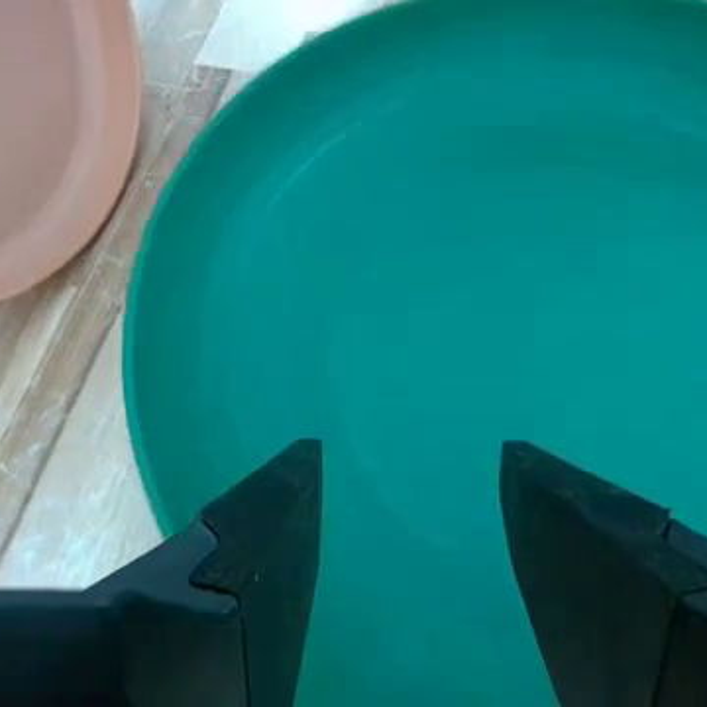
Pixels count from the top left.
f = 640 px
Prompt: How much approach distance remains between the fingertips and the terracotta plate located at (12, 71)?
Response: In the pointing direction, the distance still to close between the jaws and the terracotta plate located at (12, 71) is 15.3 centimetres.

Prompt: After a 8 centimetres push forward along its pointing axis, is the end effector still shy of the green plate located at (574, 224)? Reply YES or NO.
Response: YES

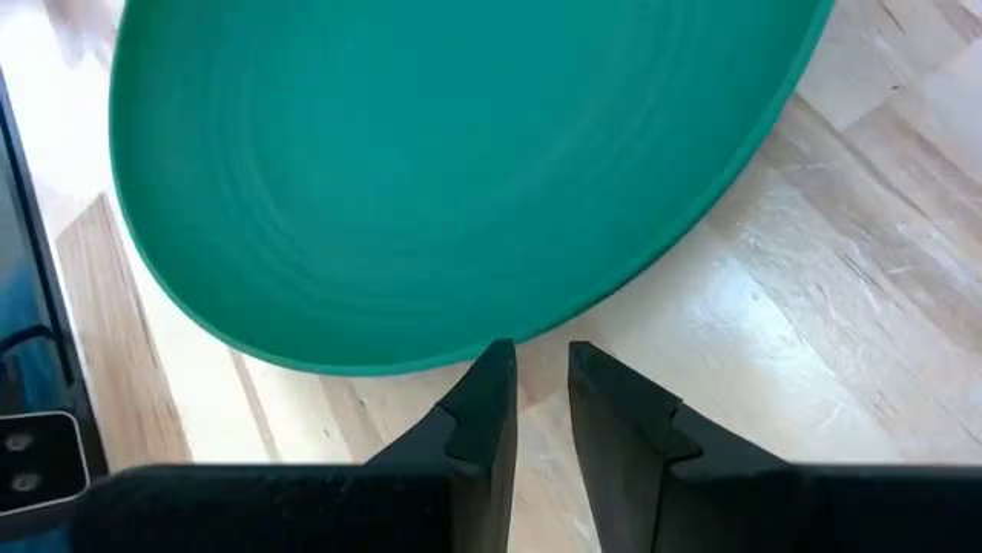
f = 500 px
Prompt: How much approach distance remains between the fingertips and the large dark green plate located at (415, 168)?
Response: In the pointing direction, the distance still to close between the jaws and the large dark green plate is 8.8 centimetres.

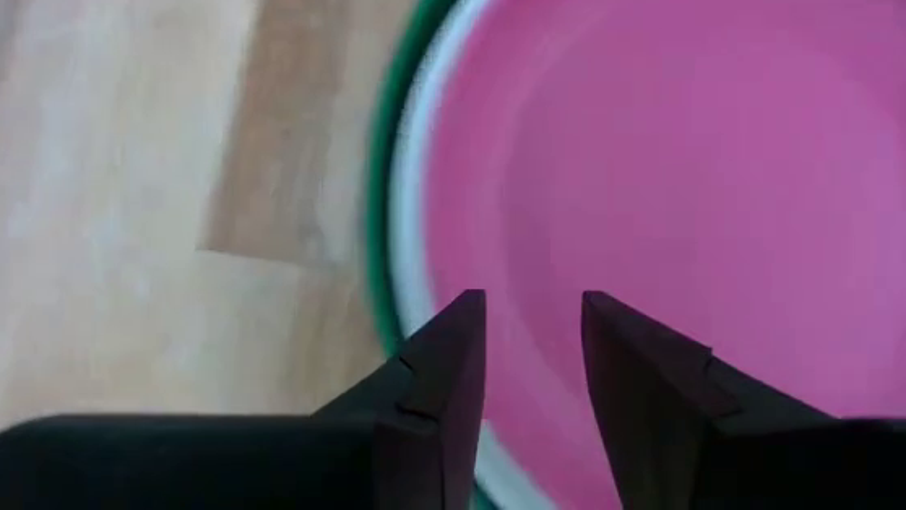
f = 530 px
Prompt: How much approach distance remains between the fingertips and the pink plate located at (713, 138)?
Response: In the pointing direction, the distance still to close between the jaws and the pink plate is 7.7 centimetres.

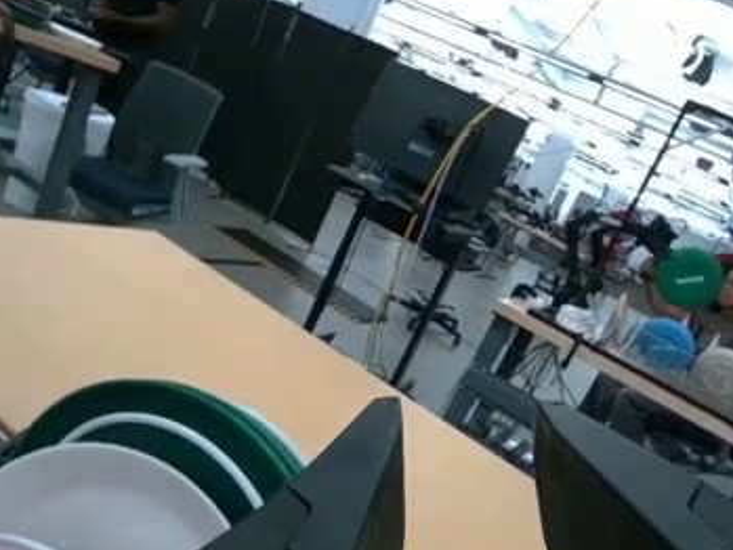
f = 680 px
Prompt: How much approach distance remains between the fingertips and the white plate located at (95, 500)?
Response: In the pointing direction, the distance still to close between the jaws and the white plate located at (95, 500) is 23.2 centimetres.

